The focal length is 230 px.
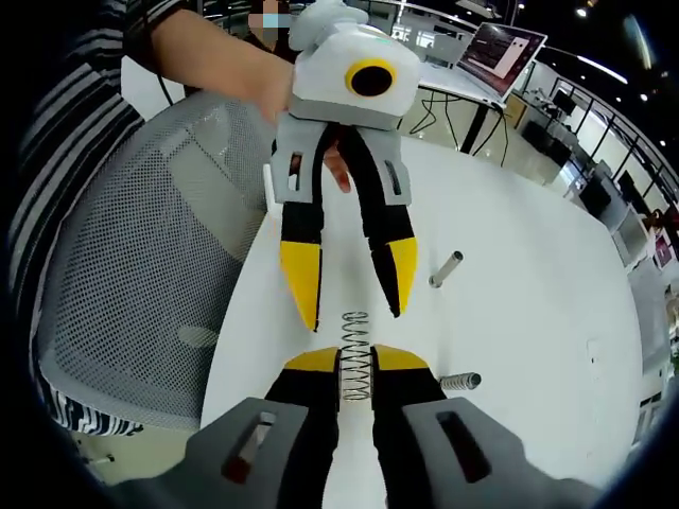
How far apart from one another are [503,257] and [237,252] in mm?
377

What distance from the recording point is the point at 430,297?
23.5 centimetres

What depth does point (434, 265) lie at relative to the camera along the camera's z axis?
10.23 inches

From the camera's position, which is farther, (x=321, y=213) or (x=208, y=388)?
(x=208, y=388)

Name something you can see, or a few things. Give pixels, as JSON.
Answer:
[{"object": "spring", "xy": [357, 346]}, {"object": "grey mesh chair", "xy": [139, 264]}]

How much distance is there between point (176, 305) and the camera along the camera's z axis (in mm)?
177

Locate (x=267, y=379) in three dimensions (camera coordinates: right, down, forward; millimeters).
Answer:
(-72, 116, 171)

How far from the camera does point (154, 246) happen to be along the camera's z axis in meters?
0.16

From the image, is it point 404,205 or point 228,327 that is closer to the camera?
point 404,205

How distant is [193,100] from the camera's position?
176mm

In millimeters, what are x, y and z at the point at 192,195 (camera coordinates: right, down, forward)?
(-179, -64, 210)

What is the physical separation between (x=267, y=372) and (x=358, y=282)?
0.428 feet

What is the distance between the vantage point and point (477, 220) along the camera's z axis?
12.54 inches

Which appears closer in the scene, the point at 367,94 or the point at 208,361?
the point at 367,94

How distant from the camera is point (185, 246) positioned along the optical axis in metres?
0.20

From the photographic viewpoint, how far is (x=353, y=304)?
0.731ft

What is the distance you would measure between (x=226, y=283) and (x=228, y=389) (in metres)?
0.13

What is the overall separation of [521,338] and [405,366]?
24.3 cm
